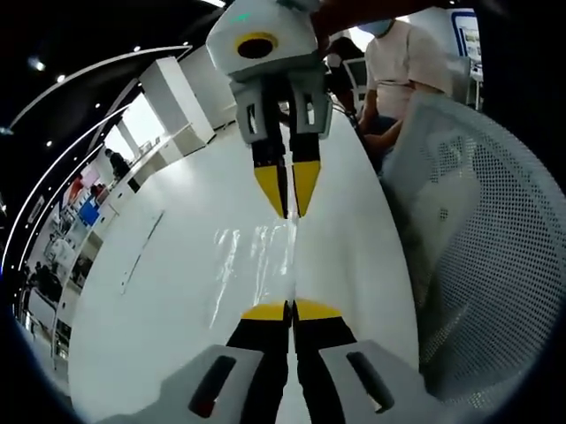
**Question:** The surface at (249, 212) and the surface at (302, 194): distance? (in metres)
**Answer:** approximately 0.204 metres

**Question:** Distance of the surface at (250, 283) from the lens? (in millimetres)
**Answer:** approximately 234 millimetres

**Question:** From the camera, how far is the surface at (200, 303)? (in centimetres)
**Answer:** approximately 23.3 centimetres

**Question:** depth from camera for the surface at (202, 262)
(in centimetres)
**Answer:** approximately 29.0 centimetres

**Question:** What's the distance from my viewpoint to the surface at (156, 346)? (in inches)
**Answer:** approximately 7.4 inches

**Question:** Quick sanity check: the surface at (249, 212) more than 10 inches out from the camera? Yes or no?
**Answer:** yes

